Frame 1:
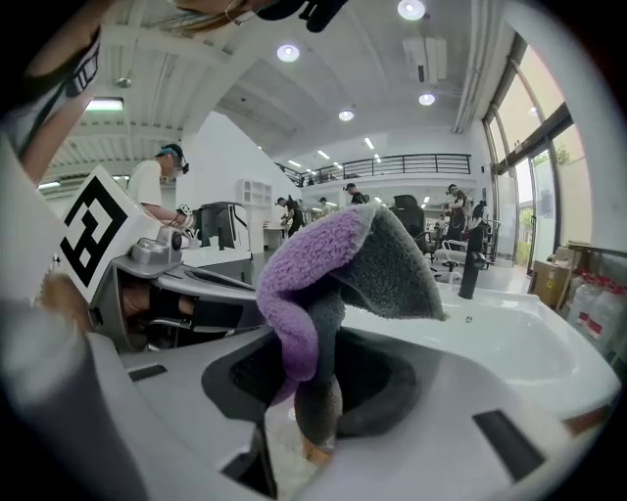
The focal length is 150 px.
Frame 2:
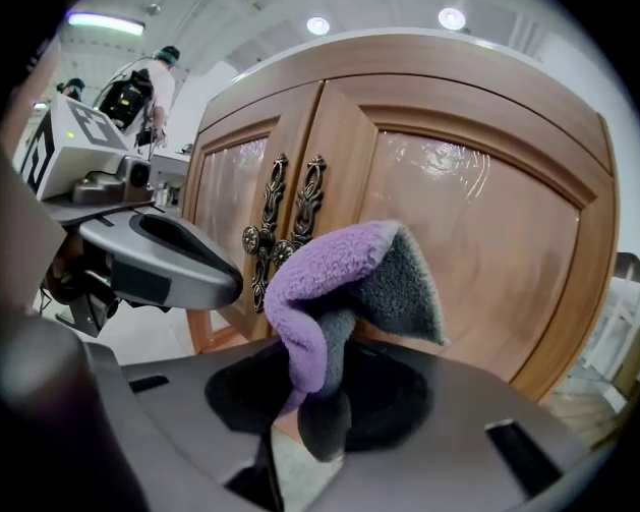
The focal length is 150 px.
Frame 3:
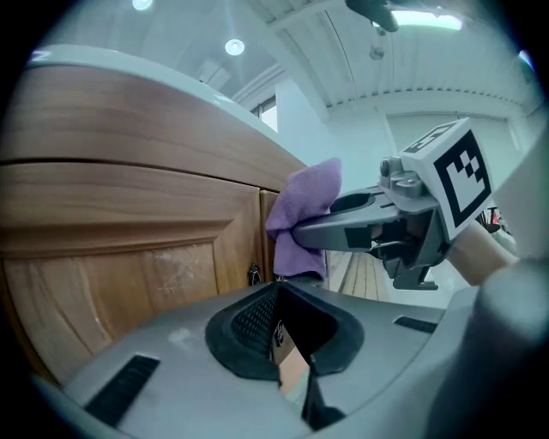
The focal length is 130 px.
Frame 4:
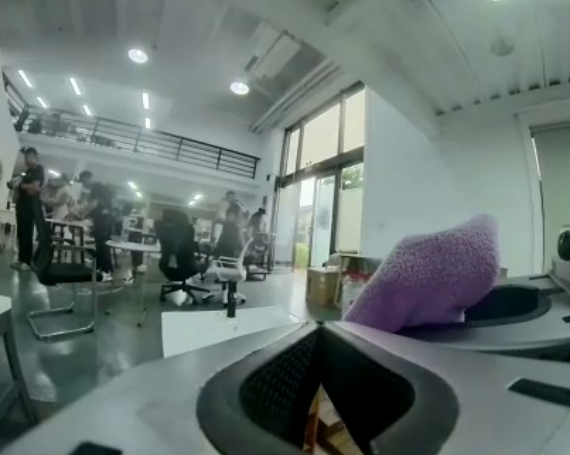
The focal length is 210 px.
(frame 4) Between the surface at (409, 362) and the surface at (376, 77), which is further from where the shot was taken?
The surface at (376, 77)
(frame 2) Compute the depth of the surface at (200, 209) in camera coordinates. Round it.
0.2 m
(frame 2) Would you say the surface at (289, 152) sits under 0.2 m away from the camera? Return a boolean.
True
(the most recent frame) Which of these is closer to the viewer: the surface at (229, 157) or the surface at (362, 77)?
The surface at (362, 77)
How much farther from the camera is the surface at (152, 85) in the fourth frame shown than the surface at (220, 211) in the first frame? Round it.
2.8 m
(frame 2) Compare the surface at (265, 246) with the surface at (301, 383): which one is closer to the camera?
The surface at (301, 383)
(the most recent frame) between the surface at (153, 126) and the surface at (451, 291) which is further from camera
The surface at (153, 126)
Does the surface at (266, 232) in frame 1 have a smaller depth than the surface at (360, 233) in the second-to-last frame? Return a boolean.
False
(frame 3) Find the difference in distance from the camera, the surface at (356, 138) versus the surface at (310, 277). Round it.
1.8 m
